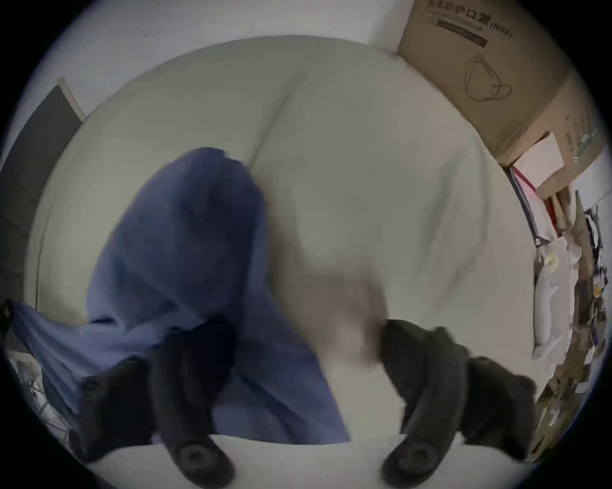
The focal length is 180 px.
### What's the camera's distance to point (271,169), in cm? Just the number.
11.2

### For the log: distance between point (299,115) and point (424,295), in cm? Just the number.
17.2

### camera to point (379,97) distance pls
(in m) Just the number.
0.167

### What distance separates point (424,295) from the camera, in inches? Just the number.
3.8

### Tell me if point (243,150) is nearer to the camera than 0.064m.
no

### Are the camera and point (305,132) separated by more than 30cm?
no

